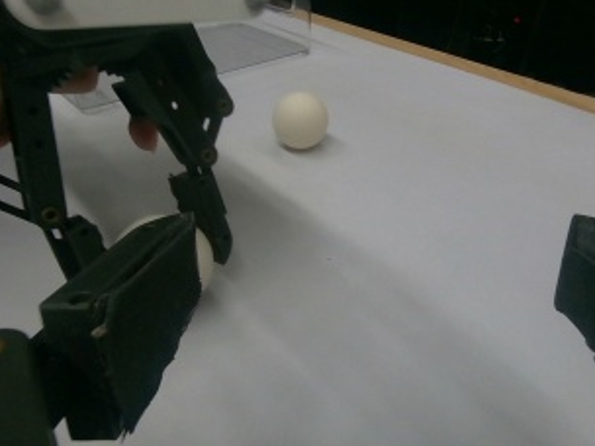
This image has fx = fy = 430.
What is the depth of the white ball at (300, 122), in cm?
28.9
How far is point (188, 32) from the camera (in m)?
0.165
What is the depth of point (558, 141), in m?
0.332
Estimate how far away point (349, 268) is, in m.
0.215
